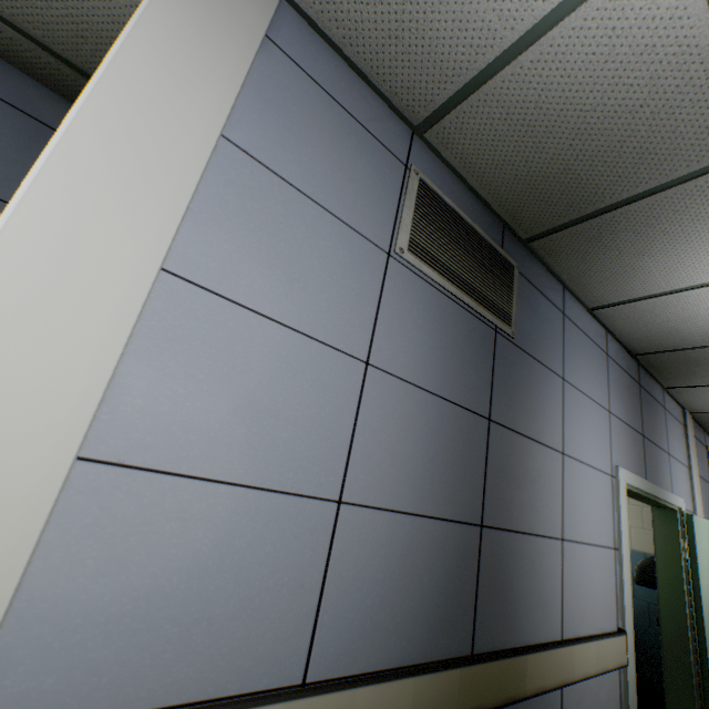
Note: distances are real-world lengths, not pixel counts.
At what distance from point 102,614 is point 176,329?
65 centimetres

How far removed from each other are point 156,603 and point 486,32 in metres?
2.03

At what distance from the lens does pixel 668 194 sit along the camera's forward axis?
1731 mm

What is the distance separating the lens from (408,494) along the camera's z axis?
1353 millimetres

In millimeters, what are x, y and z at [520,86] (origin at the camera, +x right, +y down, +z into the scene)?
(667, -1077, 1427)

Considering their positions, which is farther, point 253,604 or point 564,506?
point 564,506

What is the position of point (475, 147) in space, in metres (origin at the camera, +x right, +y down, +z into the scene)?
(0.58, -0.99, 1.71)

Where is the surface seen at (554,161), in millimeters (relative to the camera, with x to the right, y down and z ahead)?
(954, -922, 1690)

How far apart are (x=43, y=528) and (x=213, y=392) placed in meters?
0.43

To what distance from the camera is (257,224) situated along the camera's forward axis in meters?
1.12

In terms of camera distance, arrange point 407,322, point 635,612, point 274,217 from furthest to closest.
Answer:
point 635,612 > point 407,322 > point 274,217

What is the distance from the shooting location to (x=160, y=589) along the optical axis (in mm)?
828

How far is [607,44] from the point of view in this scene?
1.25 meters

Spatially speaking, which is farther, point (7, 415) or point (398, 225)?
point (398, 225)

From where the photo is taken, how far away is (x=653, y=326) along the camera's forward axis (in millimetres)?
2801

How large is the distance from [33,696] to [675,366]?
4.54m

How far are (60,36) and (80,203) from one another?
153 cm

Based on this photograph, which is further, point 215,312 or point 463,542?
point 463,542

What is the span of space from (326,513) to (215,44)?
1.49 metres

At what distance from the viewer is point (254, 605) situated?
952 millimetres

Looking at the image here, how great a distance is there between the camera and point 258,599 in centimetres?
96

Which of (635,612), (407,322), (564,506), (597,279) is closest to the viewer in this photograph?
(407,322)

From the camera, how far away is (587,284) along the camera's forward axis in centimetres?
248
